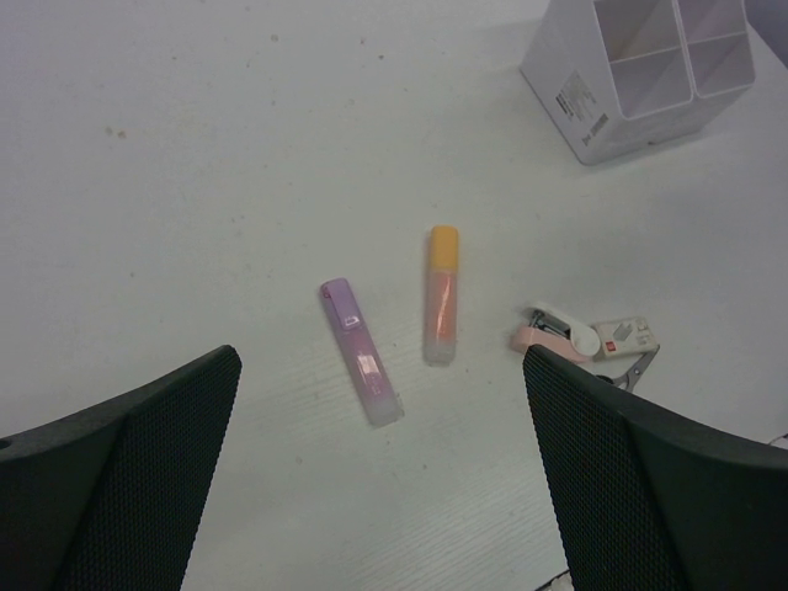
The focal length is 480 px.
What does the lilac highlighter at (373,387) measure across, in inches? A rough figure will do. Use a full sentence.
A grasp on the lilac highlighter at (373,387) requires a jaw opening of about 1 inch.

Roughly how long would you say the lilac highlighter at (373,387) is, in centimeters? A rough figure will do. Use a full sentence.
The longest side of the lilac highlighter at (373,387) is approximately 12 centimeters.

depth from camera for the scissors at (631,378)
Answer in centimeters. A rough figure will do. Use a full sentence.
The depth of the scissors at (631,378) is 41 centimeters.

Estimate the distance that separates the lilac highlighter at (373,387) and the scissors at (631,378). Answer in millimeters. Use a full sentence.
The distance of the lilac highlighter at (373,387) from the scissors at (631,378) is about 224 millimeters.

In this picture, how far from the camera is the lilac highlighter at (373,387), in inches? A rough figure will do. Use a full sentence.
The range from the camera to the lilac highlighter at (373,387) is 14 inches.

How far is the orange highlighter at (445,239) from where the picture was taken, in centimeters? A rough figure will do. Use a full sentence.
The z-distance from the camera to the orange highlighter at (445,239) is 41 centimeters.

